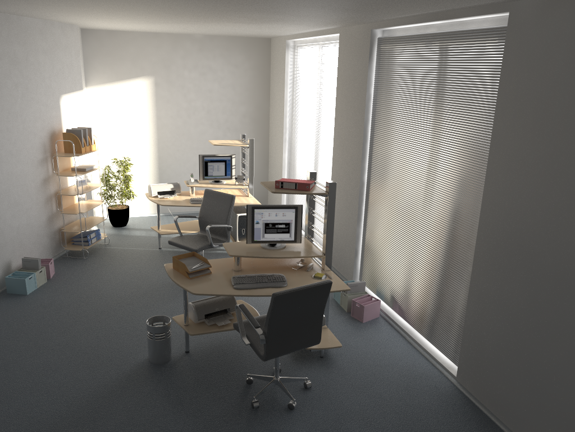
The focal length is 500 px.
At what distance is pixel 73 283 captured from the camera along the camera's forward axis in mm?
5889

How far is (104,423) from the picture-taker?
3627mm

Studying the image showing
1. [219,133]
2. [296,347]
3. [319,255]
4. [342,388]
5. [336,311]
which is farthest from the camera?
[219,133]

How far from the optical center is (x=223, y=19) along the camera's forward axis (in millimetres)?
5293

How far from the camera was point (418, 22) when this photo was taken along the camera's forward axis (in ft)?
14.5

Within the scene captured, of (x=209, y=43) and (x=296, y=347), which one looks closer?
(x=296, y=347)

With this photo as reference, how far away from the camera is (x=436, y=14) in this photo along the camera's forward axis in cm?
416

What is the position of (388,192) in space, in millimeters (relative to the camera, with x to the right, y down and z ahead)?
(1062, -250, 5219)

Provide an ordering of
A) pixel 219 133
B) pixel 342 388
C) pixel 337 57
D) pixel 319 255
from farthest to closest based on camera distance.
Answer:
1. pixel 219 133
2. pixel 337 57
3. pixel 319 255
4. pixel 342 388

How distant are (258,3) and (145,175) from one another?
202 inches

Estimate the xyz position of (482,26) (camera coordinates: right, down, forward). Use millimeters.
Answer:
(1511, -1463, 3855)

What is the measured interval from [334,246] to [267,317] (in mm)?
3074

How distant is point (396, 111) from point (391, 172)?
616 mm

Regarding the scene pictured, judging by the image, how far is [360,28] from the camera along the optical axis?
544 centimetres

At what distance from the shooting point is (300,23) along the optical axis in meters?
5.48

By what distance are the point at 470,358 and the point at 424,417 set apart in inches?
24.7

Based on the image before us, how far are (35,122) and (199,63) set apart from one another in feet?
9.88

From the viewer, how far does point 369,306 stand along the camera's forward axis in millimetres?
5182

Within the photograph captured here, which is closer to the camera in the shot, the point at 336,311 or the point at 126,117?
the point at 336,311

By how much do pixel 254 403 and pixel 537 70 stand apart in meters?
3.07

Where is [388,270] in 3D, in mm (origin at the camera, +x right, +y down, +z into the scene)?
(1079, 580, 5330)

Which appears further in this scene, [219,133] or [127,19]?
[219,133]

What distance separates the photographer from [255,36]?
315 inches
